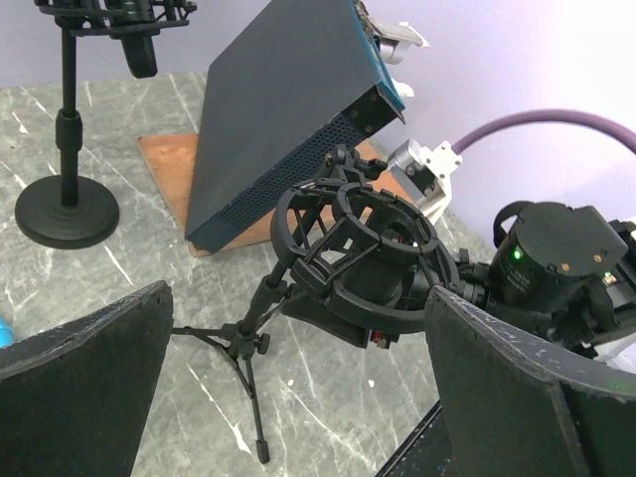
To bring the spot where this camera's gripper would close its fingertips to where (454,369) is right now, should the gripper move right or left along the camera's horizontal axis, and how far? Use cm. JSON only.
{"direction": "right", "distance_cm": 4.5}

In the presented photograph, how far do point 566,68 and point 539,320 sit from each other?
546 millimetres

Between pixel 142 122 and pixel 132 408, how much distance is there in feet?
2.10

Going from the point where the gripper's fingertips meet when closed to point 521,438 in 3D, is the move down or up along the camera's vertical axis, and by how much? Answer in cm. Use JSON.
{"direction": "down", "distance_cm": 2.0}

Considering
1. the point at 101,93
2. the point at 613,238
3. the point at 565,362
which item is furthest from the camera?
the point at 101,93

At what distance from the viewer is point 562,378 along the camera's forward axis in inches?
2.86

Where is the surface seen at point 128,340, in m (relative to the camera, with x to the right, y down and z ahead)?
(-0.049, 0.027, 0.111)

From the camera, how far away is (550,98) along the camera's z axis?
2.312ft

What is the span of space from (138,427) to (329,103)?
0.36 m

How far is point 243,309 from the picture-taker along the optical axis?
1.731 ft

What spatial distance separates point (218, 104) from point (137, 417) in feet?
1.99

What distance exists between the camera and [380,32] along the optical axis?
0.55 metres

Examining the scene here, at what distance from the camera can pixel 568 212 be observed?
281mm

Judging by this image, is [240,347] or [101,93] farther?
[101,93]

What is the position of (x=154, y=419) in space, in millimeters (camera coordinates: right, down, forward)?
(-159, 176, 411)

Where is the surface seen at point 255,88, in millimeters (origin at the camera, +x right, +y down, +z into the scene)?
(-85, -203, 583)

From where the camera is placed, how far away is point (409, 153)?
0.989 ft

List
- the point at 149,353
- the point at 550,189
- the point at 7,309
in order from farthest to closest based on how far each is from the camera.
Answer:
the point at 550,189
the point at 7,309
the point at 149,353

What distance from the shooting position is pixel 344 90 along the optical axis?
41.7cm

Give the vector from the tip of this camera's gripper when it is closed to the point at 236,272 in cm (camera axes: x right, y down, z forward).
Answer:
(-10.0, 2.6, 40.9)

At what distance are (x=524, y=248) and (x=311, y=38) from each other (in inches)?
15.42

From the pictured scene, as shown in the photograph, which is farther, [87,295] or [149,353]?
[87,295]

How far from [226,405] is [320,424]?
0.11 metres

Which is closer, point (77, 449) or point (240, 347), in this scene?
point (77, 449)

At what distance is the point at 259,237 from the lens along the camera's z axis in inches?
23.73

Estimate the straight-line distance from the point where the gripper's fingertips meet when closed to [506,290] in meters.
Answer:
0.20

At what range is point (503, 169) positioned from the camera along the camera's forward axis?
794mm
